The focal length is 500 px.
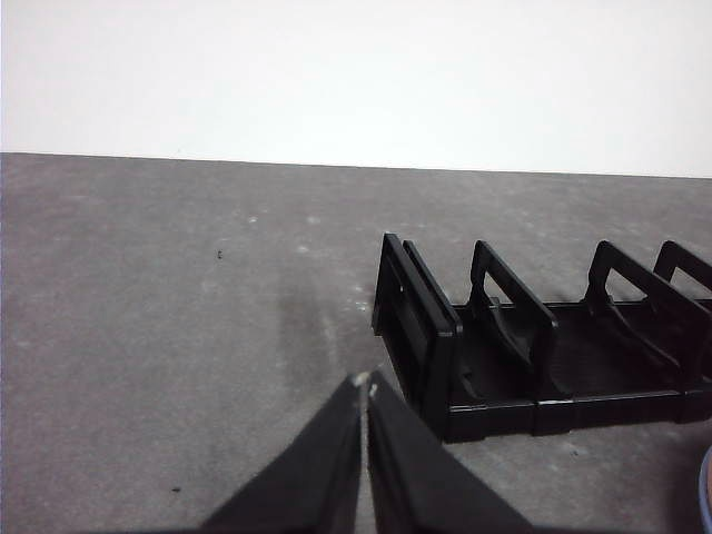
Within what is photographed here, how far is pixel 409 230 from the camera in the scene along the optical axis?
1.812 ft

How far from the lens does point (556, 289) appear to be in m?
0.463

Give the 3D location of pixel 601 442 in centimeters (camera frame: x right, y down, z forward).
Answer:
(14.0, 10.4, 30.1)

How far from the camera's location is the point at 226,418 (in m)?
0.290

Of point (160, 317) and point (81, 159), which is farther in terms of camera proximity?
point (81, 159)

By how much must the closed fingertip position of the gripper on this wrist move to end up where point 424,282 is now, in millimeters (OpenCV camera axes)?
(34, -21, 174)

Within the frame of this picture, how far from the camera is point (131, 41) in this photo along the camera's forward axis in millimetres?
619

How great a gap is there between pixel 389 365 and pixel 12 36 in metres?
0.606

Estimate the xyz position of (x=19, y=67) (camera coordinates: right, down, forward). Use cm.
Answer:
(-41.9, -24.3, 61.2)

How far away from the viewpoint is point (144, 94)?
64.8 centimetres

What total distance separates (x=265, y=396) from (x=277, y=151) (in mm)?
473

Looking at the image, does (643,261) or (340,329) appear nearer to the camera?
(340,329)

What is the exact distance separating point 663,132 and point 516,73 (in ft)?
0.897

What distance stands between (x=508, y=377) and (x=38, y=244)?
0.411 meters

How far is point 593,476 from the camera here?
0.279 m

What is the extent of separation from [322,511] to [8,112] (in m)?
0.748

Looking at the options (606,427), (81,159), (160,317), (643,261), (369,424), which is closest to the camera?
(369,424)

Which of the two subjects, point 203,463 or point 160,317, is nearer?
point 203,463

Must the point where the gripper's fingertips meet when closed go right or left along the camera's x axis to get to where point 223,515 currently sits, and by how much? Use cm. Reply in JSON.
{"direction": "left", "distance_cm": 2.1}

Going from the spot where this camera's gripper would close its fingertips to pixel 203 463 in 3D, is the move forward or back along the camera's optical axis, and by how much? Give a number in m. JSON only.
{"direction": "forward", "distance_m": 0.139}

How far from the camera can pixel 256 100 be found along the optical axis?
0.674 m

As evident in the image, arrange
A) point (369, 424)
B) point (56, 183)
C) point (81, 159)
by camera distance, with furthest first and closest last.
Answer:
point (81, 159), point (56, 183), point (369, 424)

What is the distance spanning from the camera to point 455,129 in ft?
2.420

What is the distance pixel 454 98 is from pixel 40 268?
0.549 meters

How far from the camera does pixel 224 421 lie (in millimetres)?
289

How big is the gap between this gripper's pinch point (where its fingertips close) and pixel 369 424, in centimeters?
1.8

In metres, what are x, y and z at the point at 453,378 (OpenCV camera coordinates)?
(0.047, 0.059, 0.267)
